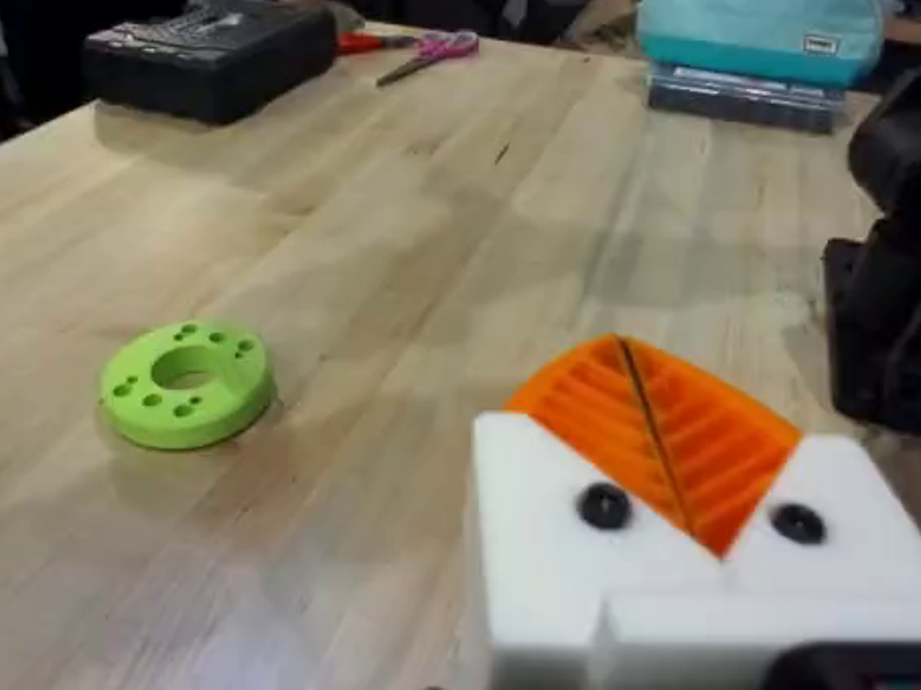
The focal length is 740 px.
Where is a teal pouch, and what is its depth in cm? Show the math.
Pixel: (773, 21)
Edge pixels: (641, 3), (880, 36)
Span in pixels = sqrt((880 - 641)**2 + (36 - 3)**2) = 241 px
Physical span ~ 23.1 cm
Depth = focal length * physical span / span in pixels = 740 * 23.1 / 241 = 70.9 cm
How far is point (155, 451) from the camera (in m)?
0.380
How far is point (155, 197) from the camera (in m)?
0.597
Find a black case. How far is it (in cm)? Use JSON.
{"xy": [199, 67], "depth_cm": 68.6}
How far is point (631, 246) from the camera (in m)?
0.553
